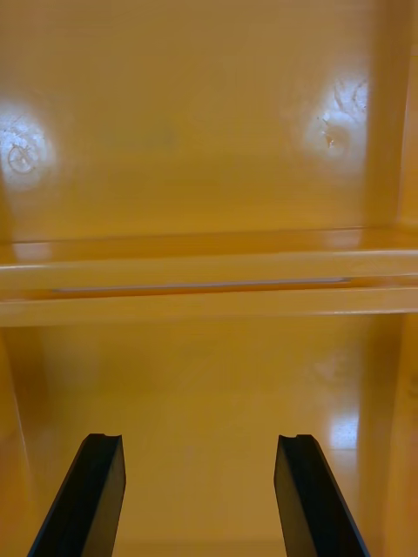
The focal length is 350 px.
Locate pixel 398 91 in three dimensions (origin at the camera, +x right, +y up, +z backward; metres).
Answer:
(0.126, 0.120, -0.218)

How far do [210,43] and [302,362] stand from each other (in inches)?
8.93

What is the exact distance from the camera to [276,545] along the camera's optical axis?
0.989 feet

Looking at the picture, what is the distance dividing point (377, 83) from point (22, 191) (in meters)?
0.244

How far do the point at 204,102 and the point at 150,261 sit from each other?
4.52 inches

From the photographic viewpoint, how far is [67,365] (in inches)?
10.31

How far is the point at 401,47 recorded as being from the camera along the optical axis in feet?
0.694

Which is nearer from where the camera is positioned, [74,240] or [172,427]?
[74,240]

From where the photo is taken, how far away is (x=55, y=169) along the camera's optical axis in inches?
9.04

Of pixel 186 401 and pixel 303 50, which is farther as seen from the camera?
pixel 186 401

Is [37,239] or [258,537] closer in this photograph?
[37,239]

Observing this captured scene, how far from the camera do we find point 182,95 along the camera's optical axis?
0.218 m

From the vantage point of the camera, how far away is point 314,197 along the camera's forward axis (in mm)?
233

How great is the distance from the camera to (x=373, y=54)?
0.697 ft

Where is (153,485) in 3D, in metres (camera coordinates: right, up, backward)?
(-0.040, -0.175, -0.288)

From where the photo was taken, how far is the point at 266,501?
0.291 meters

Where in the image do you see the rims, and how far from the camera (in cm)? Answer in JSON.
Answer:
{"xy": [210, 278], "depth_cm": 18.1}

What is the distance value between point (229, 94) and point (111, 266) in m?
0.134
